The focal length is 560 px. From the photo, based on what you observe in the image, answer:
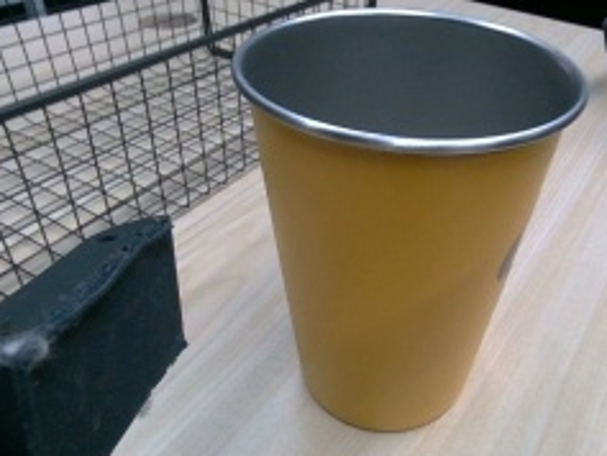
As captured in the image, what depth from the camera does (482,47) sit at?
161 millimetres

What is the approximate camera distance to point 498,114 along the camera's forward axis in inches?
6.32

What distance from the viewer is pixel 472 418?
0.182m

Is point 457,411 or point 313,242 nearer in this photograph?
point 313,242

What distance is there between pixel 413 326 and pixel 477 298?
0.018 m

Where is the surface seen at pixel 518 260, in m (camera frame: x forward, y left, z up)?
(0.242, -0.098, -0.015)

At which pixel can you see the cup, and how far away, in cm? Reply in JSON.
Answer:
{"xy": [405, 211], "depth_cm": 11.4}

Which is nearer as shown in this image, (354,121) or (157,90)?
(354,121)

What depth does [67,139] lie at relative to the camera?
1.108ft

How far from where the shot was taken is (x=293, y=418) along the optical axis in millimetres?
187

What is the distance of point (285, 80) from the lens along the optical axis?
0.524 ft

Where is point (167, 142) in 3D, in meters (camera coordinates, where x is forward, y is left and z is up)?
(0.334, 0.076, 0.050)

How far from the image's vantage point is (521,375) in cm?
19.4

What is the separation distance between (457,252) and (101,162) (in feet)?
0.799

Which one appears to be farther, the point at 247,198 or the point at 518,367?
the point at 247,198

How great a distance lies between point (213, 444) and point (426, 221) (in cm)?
11.0

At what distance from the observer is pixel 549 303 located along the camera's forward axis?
0.220m

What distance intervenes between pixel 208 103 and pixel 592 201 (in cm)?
24.5
